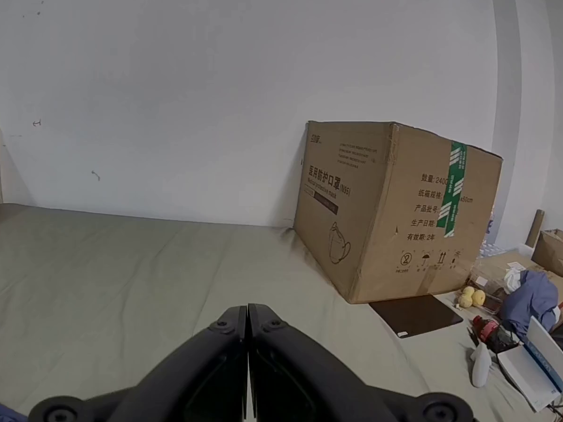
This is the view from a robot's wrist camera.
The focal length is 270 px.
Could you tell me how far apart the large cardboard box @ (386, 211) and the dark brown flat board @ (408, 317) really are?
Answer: 31.0 cm
